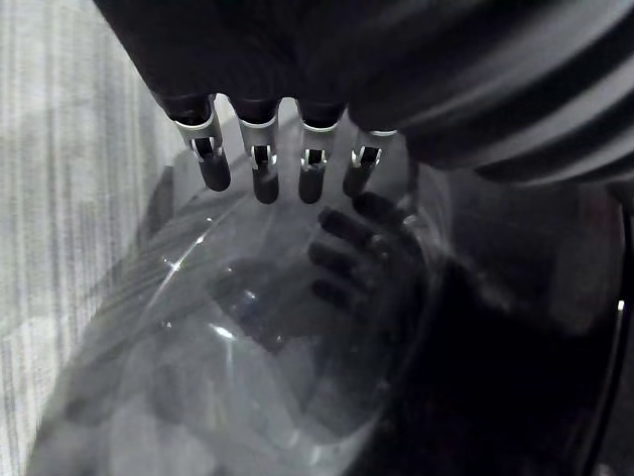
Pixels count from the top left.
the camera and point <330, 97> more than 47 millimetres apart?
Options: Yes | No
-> Yes
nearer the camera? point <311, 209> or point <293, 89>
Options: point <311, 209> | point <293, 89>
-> point <293, 89>
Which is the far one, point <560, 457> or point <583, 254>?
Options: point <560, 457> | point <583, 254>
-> point <583, 254>
